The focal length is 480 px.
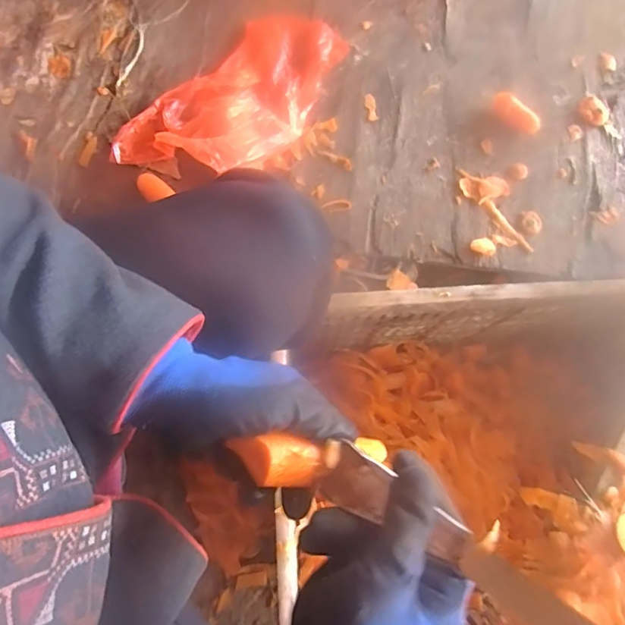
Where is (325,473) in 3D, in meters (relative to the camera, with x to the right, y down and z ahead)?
(0.008, 0.102, 0.303)

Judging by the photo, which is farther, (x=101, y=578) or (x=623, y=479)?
(x=623, y=479)

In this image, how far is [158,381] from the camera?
0.277m

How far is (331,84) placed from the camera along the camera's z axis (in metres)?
0.552

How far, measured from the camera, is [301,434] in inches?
11.73

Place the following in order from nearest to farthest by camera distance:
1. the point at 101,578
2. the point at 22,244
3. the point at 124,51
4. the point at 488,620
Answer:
the point at 101,578 → the point at 22,244 → the point at 488,620 → the point at 124,51

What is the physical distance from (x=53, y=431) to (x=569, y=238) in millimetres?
517

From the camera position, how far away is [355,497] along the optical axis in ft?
0.978

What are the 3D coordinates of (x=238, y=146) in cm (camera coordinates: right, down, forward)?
(-7.2, -16.1, 46.6)

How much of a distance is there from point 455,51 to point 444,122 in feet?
0.312

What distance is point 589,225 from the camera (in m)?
0.530

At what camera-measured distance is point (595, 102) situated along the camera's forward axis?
55.2cm

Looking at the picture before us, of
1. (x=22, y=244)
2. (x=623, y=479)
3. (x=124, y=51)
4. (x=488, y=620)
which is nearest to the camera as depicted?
(x=22, y=244)

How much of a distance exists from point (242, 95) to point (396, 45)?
19.9cm

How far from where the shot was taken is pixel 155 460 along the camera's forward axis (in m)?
0.716

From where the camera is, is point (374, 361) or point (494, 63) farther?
point (374, 361)

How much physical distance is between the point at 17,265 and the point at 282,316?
20.5 cm

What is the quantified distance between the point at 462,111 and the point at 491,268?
0.621ft

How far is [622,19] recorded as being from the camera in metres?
0.575

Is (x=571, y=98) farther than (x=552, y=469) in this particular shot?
No

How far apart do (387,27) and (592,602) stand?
629 millimetres

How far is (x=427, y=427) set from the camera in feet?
2.204

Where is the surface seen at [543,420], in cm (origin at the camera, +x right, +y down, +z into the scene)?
(34.5, 16.2, 72.0)
